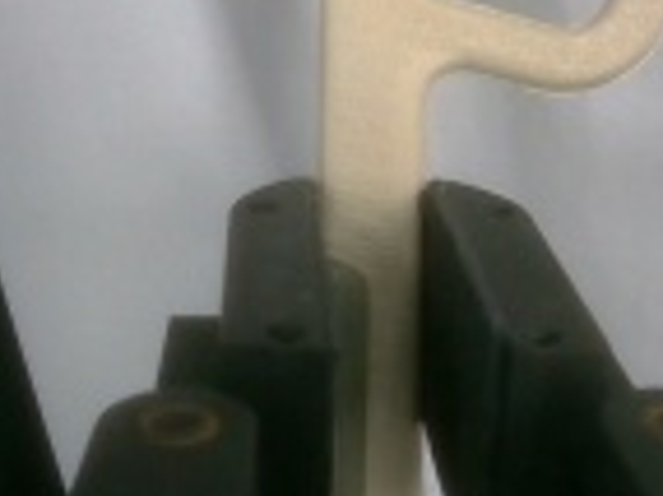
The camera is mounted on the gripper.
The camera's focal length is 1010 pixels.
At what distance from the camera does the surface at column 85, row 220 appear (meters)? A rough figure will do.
Maybe 0.15 m.
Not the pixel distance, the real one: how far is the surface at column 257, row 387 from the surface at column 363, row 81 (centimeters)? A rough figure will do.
3 cm or so.
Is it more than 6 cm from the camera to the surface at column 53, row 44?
yes
